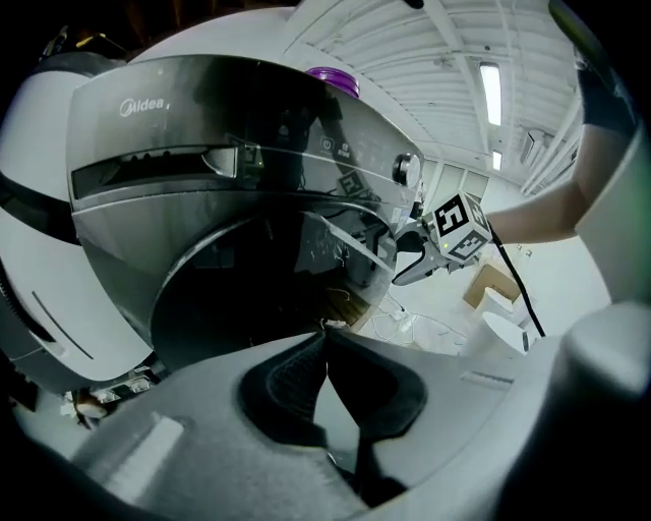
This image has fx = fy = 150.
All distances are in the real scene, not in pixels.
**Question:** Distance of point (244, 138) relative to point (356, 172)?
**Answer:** About 5.6 in, straight-line.

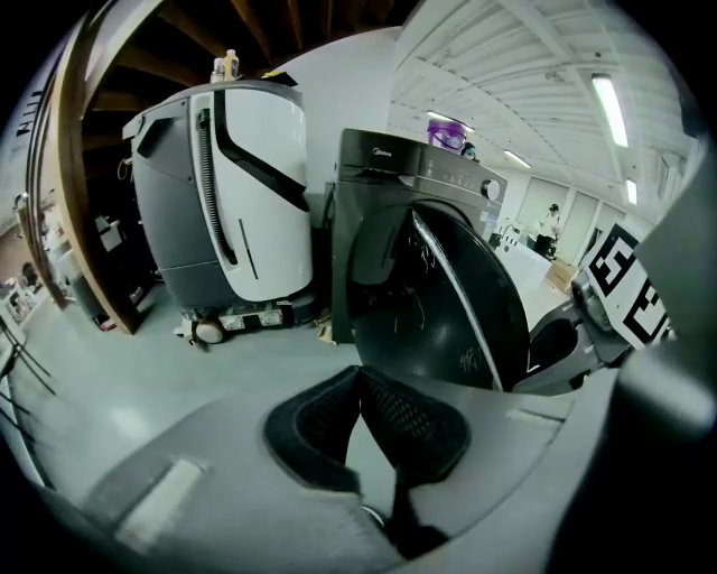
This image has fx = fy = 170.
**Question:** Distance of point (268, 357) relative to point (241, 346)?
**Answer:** About 6.4 in, straight-line.

